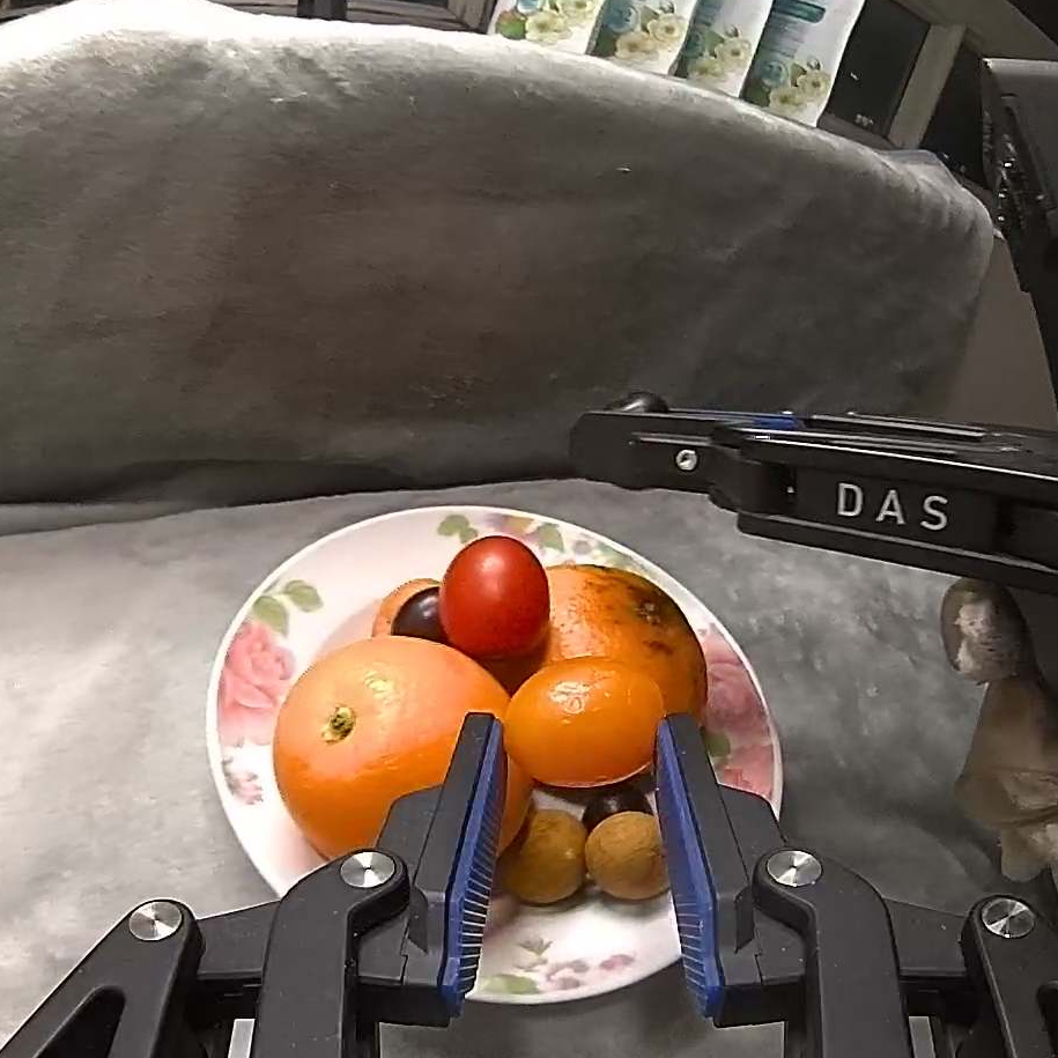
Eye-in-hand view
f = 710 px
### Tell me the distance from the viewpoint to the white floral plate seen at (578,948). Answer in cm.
Roughly 16.8 cm.

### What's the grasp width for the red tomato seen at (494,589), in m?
Roughly 0.029 m.

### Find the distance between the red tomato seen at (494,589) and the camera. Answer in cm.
Roughly 18.1 cm.

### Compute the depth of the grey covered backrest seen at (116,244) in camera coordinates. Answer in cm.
Roughly 18.8 cm.

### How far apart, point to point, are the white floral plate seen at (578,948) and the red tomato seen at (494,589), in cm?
Roughly 9.9 cm.

